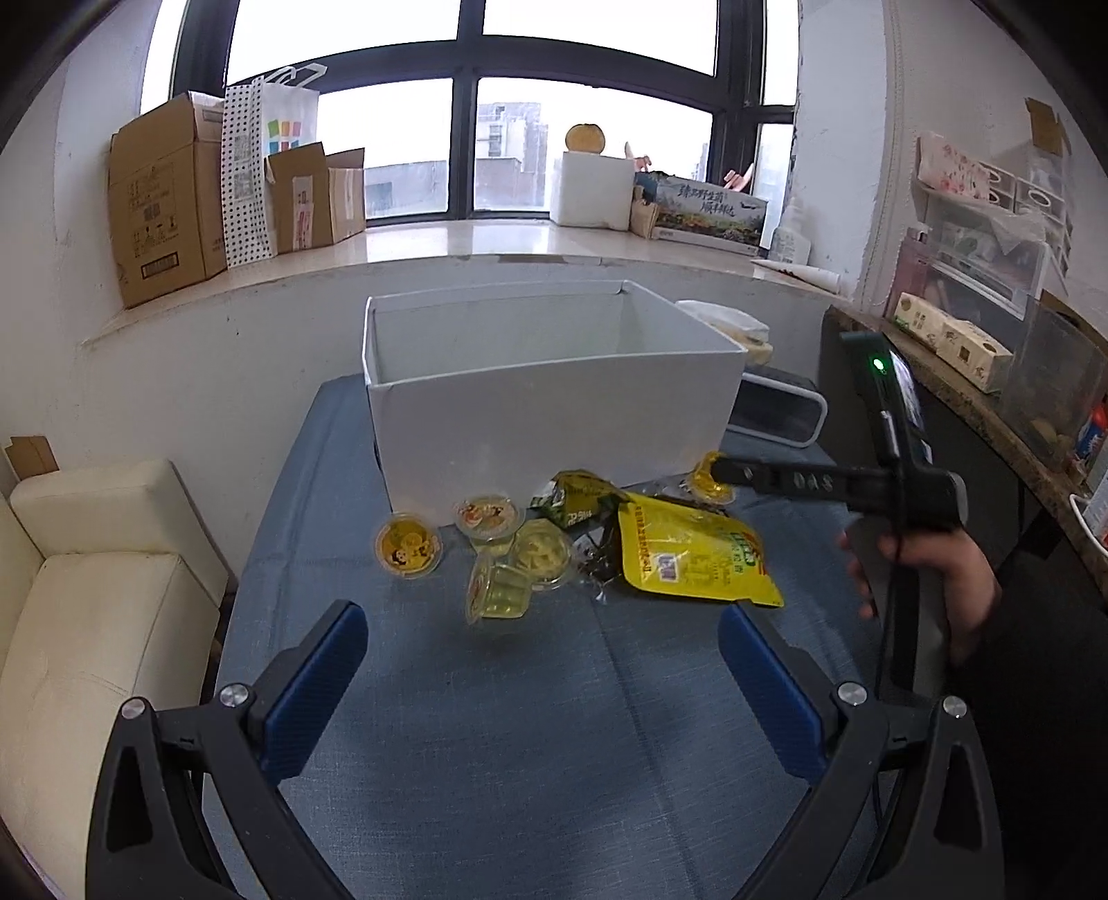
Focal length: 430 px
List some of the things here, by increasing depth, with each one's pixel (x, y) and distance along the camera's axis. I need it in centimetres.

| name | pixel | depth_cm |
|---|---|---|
| white box | [505, 388] | 25.0 |
| yellow snack bag | [668, 548] | 26.1 |
| green snack packet | [573, 498] | 27.3 |
| cardboard box | [317, 198] | 56.9 |
| white plastic bottle | [789, 244] | 71.0 |
| cardboard box | [643, 214] | 75.5 |
| cardboard box | [690, 211] | 75.7 |
| white box | [588, 190] | 76.0 |

